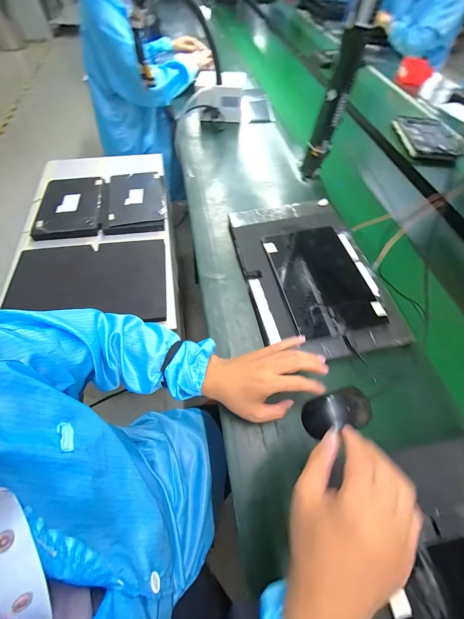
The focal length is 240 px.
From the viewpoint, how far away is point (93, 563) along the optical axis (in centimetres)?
23.1

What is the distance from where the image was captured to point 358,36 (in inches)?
17.48

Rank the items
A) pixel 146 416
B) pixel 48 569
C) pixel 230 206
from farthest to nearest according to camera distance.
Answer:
pixel 230 206 > pixel 146 416 > pixel 48 569

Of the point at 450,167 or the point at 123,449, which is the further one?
the point at 450,167

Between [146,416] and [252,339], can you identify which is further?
[146,416]

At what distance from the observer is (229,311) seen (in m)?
0.49

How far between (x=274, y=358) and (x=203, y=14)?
5.771 ft

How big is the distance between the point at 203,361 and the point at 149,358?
82 millimetres

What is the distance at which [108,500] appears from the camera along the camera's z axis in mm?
290

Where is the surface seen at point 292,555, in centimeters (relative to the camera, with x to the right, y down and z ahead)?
(5.2, 21.1, 21.8)

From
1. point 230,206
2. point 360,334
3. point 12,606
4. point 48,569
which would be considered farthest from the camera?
point 230,206

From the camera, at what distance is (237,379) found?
34.1cm

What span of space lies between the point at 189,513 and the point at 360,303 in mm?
575

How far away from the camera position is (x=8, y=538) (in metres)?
0.17

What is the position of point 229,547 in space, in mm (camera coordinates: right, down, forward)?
(-6, 549, 585)

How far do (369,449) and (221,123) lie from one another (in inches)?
39.69

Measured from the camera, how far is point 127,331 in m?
0.39

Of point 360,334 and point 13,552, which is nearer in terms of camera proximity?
point 13,552

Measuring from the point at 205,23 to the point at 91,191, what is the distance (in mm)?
1211

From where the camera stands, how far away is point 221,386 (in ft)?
1.13

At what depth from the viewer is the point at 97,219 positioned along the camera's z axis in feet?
2.25

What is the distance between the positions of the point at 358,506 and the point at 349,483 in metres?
0.02

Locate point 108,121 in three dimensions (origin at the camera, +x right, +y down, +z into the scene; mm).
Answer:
(-514, -783, 954)
